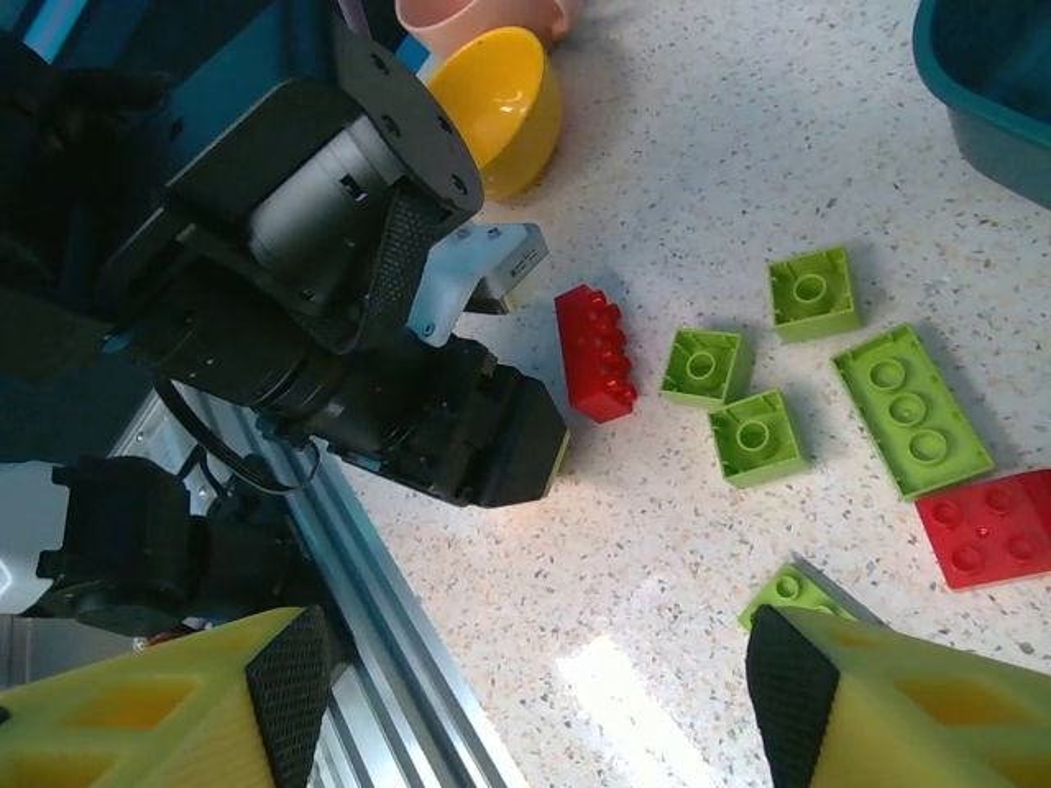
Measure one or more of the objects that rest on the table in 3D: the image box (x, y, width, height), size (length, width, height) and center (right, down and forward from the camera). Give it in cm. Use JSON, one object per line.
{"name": "small green toy block", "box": [709, 389, 99, 100], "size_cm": [3.6, 3.2, 2.5], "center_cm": [9.9, 2.1, 26.9]}
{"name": "small green toy block", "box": [769, 246, 93, 97], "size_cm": [3.6, 3.2, 2.3], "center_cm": [12.5, -4.0, 27.5]}
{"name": "small green toy block", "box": [660, 328, 94, 81], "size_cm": [3.7, 3.5, 2.4], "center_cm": [8.4, -0.9, 29.2]}

